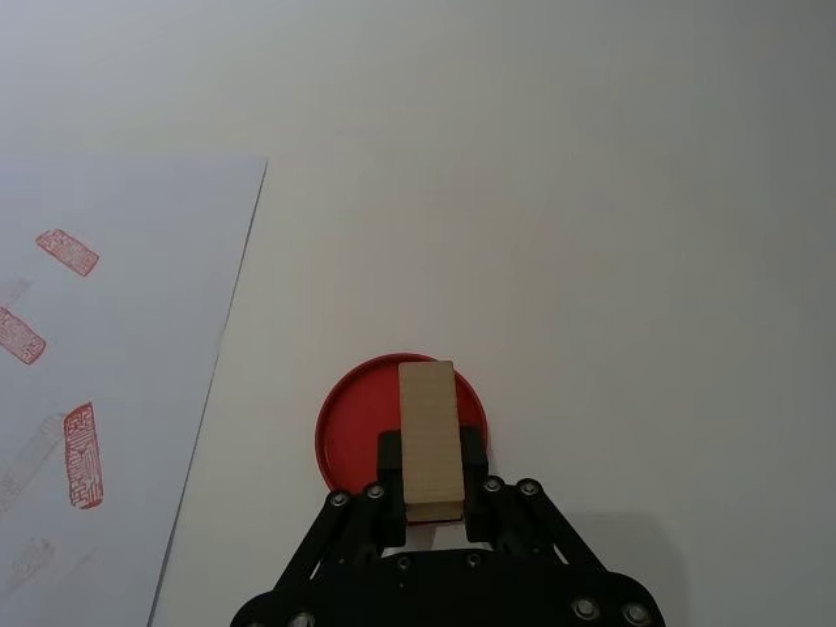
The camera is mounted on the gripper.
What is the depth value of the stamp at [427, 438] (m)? 0.156
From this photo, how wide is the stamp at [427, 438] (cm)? 1.8
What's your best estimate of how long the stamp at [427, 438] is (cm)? 4.8
